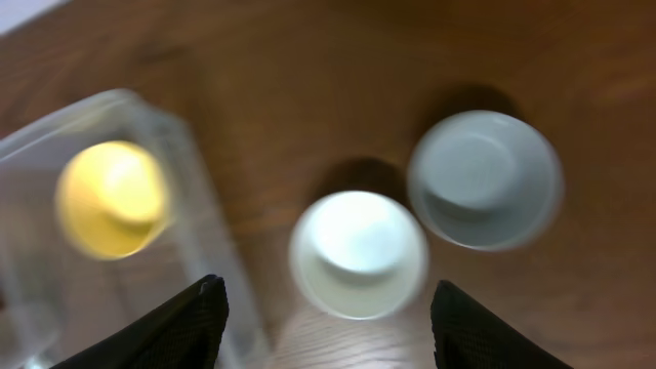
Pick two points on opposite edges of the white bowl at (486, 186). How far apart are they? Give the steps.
Physical span ~ 12.3 cm
Opposite edges: (464, 245), (507, 116)
Span in the image = sqrt((507 - 464)**2 + (245 - 116)**2) = 136 px
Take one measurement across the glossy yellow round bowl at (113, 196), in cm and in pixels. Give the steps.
Physical span ~ 10.9 cm
Opposite edges: (90, 147), (133, 252)
Span in the image = sqrt((133 - 90)**2 + (252 - 147)**2) = 113 px
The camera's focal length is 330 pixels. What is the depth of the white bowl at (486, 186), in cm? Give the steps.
Distance from the camera = focal length * physical span / span in the image = 330 * 12.3 / 136 = 29.8 cm
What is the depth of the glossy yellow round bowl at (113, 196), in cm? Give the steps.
Distance from the camera = focal length * physical span / span in the image = 330 * 10.9 / 113 = 31.8 cm
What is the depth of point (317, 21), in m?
0.345
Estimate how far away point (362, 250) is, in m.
0.347
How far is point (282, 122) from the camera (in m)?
0.356
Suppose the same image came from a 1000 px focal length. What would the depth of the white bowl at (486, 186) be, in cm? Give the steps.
Distance from the camera = focal length * physical span / span in the image = 1000 * 12.3 / 136 = 90.4 cm
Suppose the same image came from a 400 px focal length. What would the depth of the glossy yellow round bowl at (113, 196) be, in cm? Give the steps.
Distance from the camera = focal length * physical span / span in the image = 400 * 10.9 / 113 = 38.6 cm
